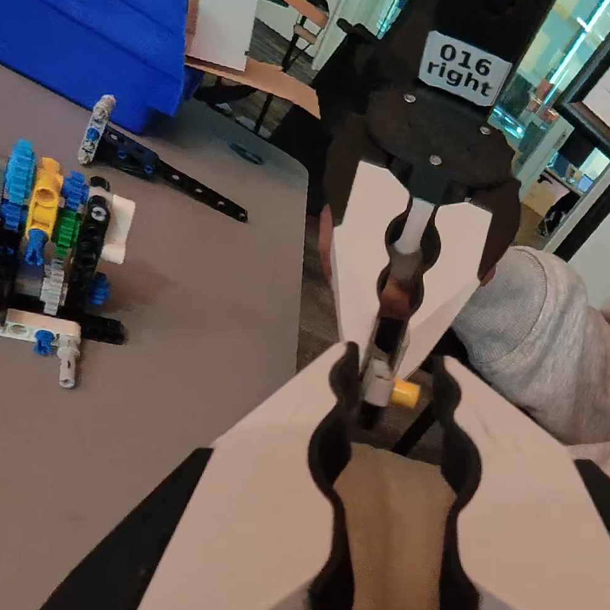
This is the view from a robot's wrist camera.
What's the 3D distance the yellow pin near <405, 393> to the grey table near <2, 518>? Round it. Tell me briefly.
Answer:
approx 12 cm
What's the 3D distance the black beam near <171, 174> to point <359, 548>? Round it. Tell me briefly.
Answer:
approx 28 cm
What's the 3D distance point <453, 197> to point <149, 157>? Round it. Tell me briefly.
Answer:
approx 22 cm
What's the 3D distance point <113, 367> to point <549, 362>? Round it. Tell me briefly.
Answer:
approx 27 cm
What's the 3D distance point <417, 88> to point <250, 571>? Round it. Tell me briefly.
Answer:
approx 25 cm
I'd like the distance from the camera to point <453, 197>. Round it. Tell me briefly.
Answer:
Maybe 24 cm.
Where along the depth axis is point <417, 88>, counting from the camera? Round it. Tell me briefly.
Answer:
Depth: 27 cm.
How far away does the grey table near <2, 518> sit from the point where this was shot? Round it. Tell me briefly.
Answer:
16 cm, roughly.
